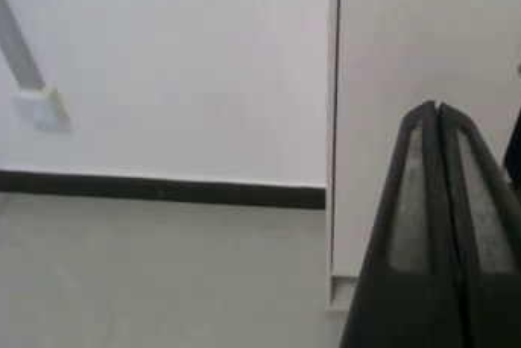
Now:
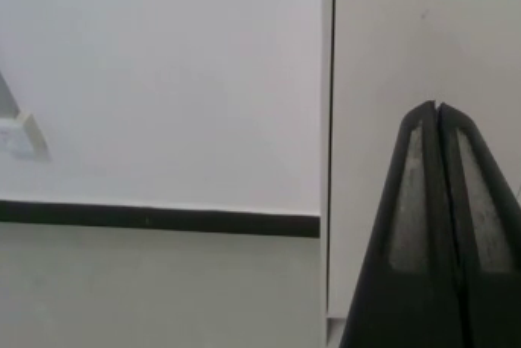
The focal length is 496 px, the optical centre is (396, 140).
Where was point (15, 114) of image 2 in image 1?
[41, 87]
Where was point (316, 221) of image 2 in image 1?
[322, 192]
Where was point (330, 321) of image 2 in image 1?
[335, 279]
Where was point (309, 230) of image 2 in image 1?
[315, 202]
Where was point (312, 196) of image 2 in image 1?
[318, 169]
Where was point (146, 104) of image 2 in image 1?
[163, 77]
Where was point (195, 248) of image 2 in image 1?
[206, 218]
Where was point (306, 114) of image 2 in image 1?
[311, 87]
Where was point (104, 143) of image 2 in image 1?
[122, 116]
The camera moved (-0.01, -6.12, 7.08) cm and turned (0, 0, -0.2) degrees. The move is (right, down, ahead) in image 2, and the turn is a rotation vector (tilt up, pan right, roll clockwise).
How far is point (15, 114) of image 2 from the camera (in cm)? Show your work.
Same point in image 1: (41, 87)
Lens distortion: small
Corrected for the turn = (41, 87) rotated by (0, 0, 0.2) degrees = (41, 86)
Disparity in y = 86 - 114 = -28 px
Pixels from centre = 86 - 140 = -54 px
Depth = (focal length × move down - pixels from centre × move ahead) / disparity = (496 × (-6.12) - (-54) × 7.08) / (-28) = (-3035.52 - (-382.32)) / (-28) = -2653.2 / (-28) = 94.8 cm
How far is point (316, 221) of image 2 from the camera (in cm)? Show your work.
Same point in image 1: (322, 192)
Lens distortion: small
Corrected for the turn = (322, 192) rotated by (0, 0, 0.2) degrees = (322, 192)
Disparity in y = 192 - 221 = -29 px
Pixels from centre = 192 - 140 = 52 px
Depth = (focal length × move down - pixels from centre × move ahead) / disparity = (496 × (-6.12) - 52 × 7.08) / (-29) = (-3035.52 - 368.16) / (-29) = -3403.68 / (-29) = 117.4 cm
